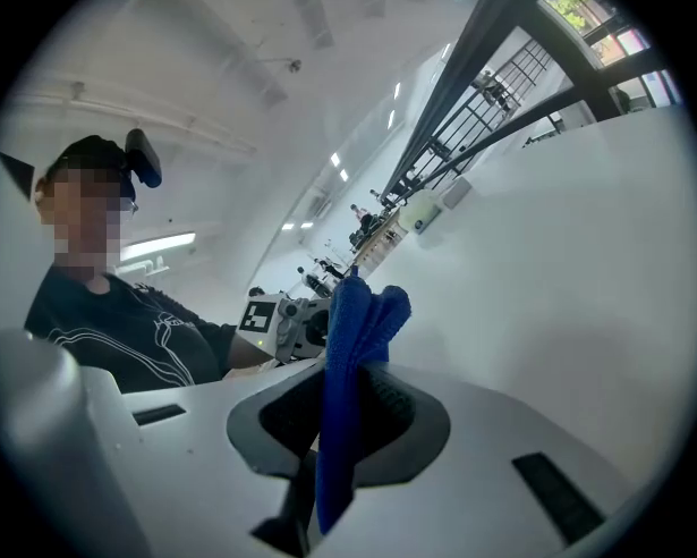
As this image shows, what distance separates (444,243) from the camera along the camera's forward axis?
1.062ft

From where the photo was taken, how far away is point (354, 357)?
0.316ft

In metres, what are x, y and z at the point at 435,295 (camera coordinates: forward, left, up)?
(0.251, -0.136, -0.026)

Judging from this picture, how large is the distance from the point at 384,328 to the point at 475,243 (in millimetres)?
239

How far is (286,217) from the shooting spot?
3098mm

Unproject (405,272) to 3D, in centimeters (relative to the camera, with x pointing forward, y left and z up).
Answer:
(41.0, -13.9, 1.5)

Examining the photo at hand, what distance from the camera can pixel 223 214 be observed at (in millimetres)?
3043

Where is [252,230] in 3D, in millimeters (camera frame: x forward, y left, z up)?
(3185, 1979, 991)

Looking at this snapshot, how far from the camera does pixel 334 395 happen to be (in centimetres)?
8.8

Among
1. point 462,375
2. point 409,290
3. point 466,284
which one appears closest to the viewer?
point 462,375

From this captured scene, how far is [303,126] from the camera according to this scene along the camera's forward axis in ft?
7.847

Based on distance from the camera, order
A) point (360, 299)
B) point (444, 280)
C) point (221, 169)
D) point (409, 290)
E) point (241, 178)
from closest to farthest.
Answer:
point (360, 299)
point (444, 280)
point (409, 290)
point (221, 169)
point (241, 178)

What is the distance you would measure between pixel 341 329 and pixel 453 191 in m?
0.455

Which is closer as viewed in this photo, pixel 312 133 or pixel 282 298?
pixel 282 298

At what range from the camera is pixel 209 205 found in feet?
8.301

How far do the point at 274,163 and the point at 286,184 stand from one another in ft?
1.490

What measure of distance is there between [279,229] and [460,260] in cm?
347.8

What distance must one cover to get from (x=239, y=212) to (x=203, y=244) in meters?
1.085

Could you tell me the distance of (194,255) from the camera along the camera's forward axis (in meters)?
2.910

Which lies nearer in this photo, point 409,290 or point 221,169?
point 409,290

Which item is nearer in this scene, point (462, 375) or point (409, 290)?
point (462, 375)

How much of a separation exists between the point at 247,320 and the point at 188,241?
9.754ft

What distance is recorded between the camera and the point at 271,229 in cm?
318.0
